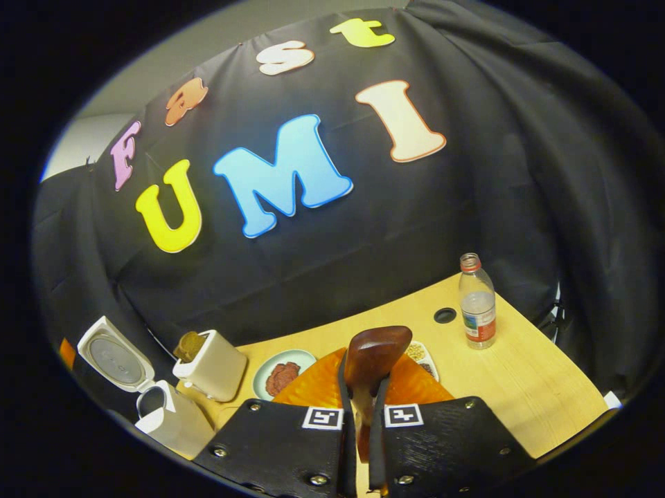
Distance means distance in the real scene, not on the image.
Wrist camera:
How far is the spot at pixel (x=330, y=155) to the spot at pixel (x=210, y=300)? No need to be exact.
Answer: ~676 millimeters
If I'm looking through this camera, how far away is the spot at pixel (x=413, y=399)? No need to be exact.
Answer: ~71 millimeters
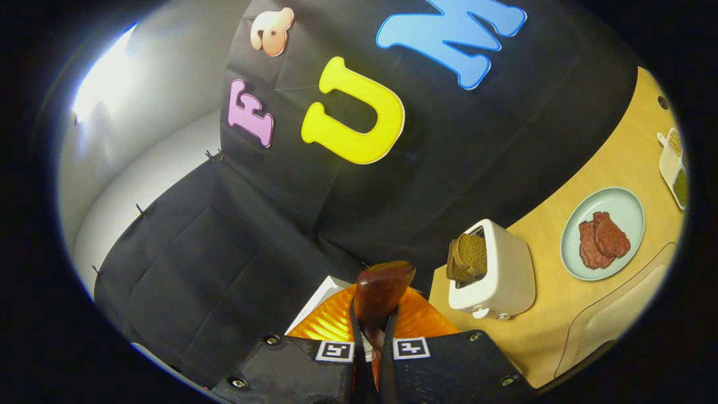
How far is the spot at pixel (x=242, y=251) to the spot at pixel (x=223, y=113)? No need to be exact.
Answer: ~773 millimeters
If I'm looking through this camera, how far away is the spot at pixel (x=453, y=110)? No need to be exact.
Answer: ~420 millimeters
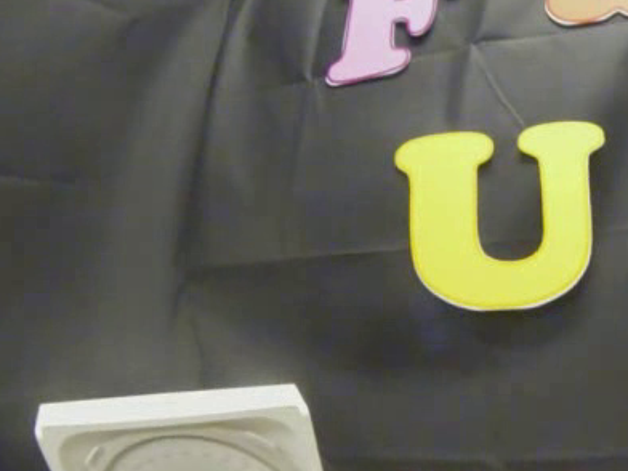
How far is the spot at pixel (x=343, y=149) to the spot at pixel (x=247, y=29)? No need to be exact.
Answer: ~541 millimeters
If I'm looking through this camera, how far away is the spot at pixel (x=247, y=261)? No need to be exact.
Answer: ~1049 millimeters
